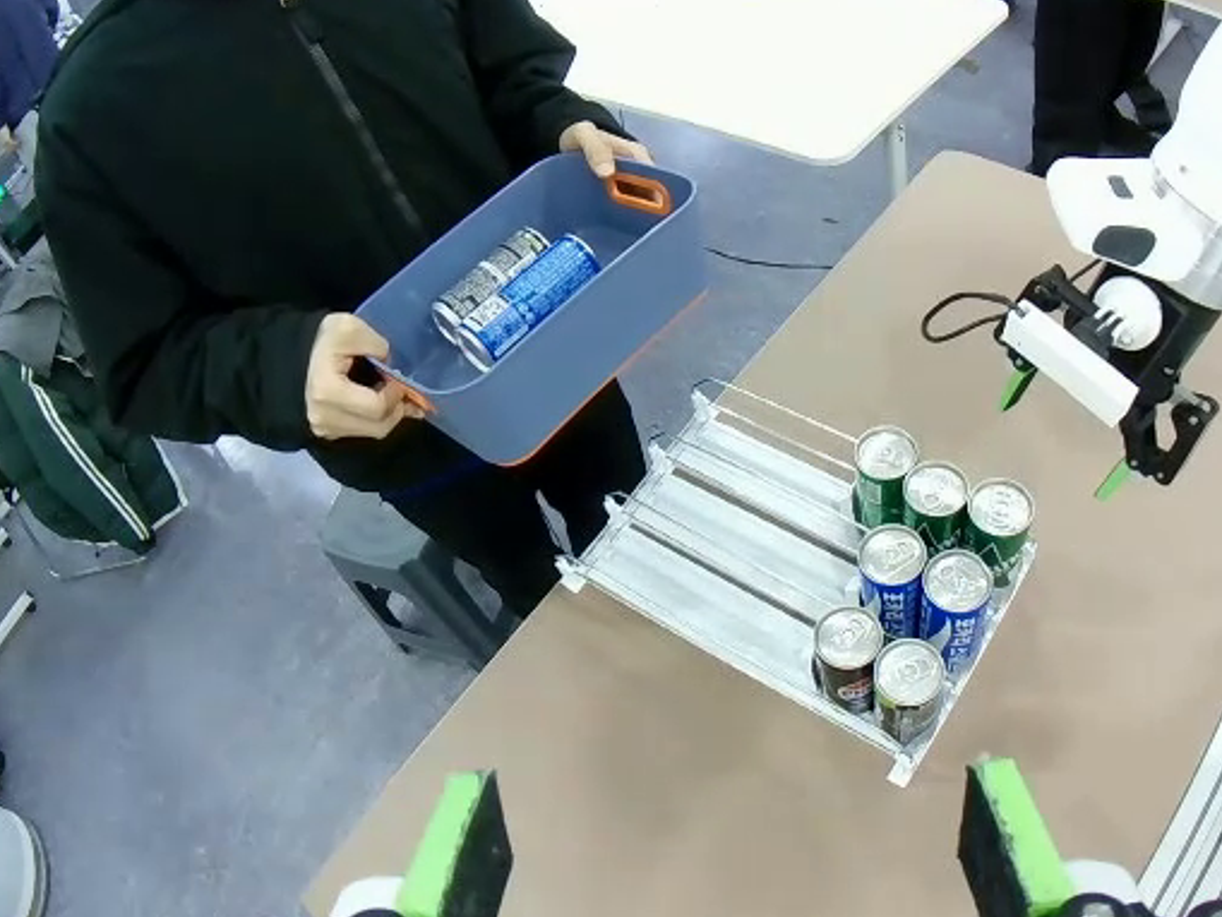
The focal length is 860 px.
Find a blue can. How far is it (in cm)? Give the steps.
Location: (959, 584)
Edges: (923, 611), (988, 614)
Size in pixels = √((988 - 923)² + (614 - 611)²) = 65 px
Real size ≈ 4.8 cm
Distance = focal length · real size / size in pixels = 860 · 4.8 / 65 = 63.5 cm
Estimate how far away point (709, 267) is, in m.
2.364
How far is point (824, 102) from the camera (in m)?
1.201
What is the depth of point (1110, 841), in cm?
63.0
